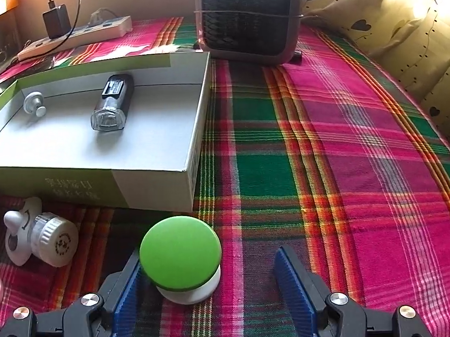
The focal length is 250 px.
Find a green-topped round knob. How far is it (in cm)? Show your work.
Position in the image: (180, 252)
Opposite edges: (140, 255), (221, 252)
Size in the image = sqrt((221 - 140)^2 + (255 - 252)^2) = 81 px
Actual size: about 3.3 cm
Depth = focal length * actual size / size in the image = 250 * 3.3 / 81 = 10.2 cm
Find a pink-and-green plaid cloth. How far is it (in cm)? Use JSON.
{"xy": [320, 157], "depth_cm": 16.8}
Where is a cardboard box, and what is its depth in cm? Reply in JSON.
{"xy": [92, 170], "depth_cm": 11.5}
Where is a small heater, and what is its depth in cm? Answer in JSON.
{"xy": [248, 13], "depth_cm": 21.1}
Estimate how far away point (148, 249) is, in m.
0.098
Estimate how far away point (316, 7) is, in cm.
37.0
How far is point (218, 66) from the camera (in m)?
0.261
